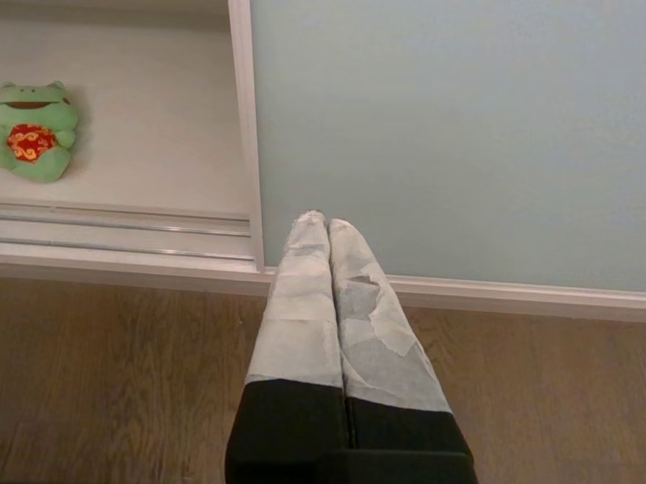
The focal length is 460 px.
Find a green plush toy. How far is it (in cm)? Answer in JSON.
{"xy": [33, 111], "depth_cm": 70.7}
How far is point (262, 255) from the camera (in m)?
0.635
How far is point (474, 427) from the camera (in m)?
0.663
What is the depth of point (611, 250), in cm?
57.8
